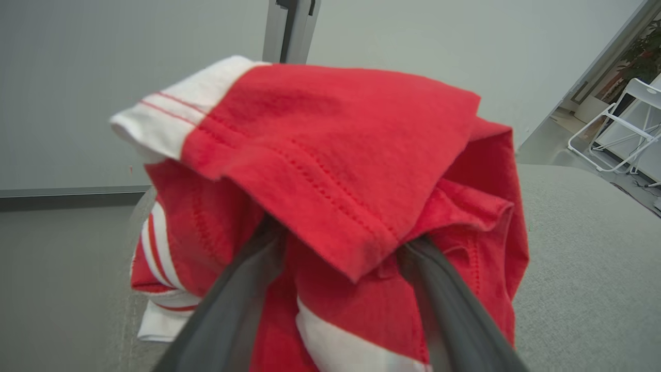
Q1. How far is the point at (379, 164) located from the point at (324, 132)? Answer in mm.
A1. Estimated: 19mm.

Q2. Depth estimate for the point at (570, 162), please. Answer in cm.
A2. 219.2cm or so.

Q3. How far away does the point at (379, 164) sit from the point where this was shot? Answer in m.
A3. It's 0.075m away.

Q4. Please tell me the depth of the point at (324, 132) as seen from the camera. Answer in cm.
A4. Depth: 7.5cm.

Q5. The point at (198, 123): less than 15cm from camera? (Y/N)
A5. Y

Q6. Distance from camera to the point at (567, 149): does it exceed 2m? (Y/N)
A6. Y

